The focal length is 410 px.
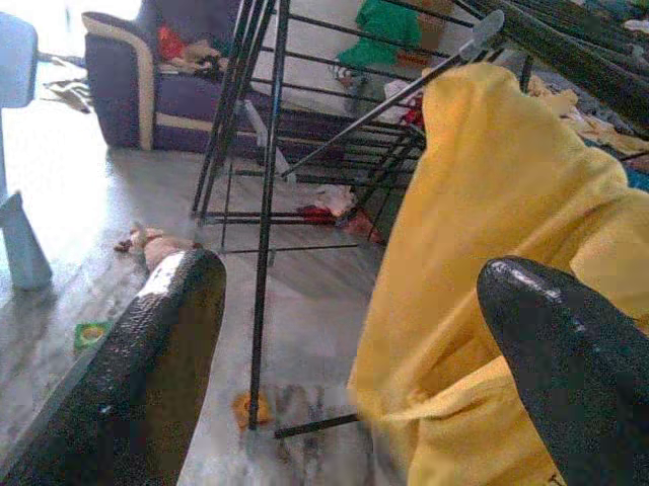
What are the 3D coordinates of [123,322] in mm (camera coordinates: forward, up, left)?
(68, -13, 34)

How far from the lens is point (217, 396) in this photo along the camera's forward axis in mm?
888

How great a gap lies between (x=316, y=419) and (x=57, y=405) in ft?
3.048

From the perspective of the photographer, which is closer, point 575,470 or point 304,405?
point 575,470

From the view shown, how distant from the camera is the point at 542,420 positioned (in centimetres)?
7.9

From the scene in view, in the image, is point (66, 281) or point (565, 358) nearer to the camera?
point (565, 358)

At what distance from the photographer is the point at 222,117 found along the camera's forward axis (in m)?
0.956

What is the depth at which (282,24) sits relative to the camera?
635 mm

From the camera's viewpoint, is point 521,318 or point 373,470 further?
point 373,470

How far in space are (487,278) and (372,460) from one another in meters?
0.897

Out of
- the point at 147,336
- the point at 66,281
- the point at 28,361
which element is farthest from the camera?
the point at 66,281

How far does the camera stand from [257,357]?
75.0cm

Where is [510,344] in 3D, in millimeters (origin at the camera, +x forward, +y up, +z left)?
(91, -22, -40)

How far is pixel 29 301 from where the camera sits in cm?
95.2

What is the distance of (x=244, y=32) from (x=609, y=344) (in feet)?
2.879

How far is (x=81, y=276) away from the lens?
104.6 centimetres

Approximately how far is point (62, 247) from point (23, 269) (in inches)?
6.80

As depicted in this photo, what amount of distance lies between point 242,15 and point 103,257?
28.90 inches

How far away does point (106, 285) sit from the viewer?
3.434ft

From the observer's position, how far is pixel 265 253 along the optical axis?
0.721 m

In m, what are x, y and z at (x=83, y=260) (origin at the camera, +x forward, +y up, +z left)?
(1.091, -0.045, 0.651)

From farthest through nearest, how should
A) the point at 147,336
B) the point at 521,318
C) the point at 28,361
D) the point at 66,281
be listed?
the point at 66,281
the point at 28,361
the point at 521,318
the point at 147,336

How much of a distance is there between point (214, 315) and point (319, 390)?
3.065 feet
